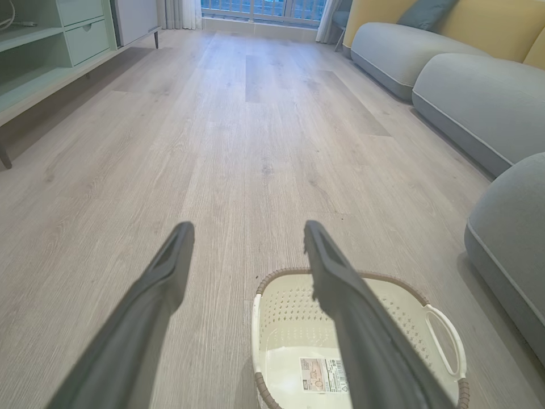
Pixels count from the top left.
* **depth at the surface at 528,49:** 66.1 inches
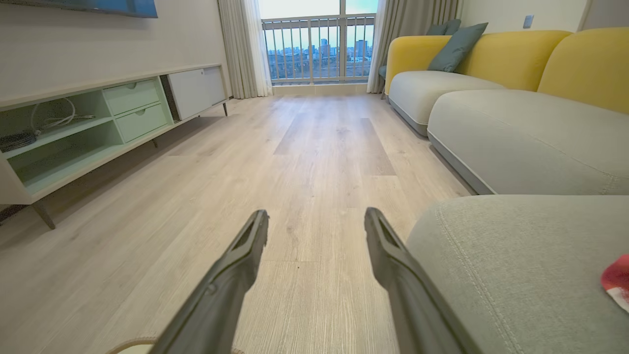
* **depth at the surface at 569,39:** 49.8 inches
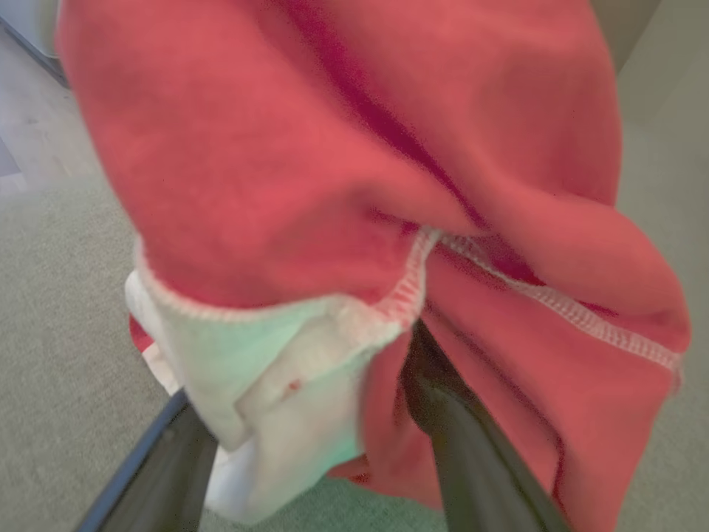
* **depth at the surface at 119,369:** 6.6 inches
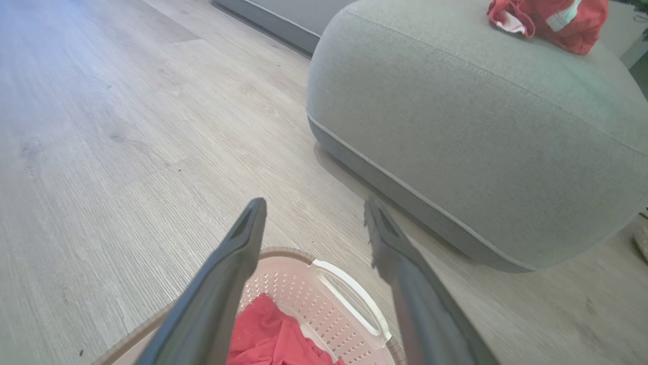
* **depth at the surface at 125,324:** 14.0 inches
